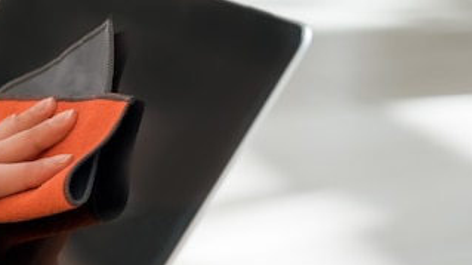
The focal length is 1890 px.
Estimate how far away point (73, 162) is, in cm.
94.9
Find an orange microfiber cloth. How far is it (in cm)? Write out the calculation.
Pixel: (83, 141)
Endpoints: (43, 228), (107, 19)
Span in pixels = √((107 − 43)² + (228 − 19)²) = 219 px
Actual span ≈ 11.3 cm
Depth = focal length × actual span / span in pixels = 1890 × 11.3 / 219 = 97.5 cm
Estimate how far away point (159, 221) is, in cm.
93.6
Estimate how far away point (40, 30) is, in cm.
113.9
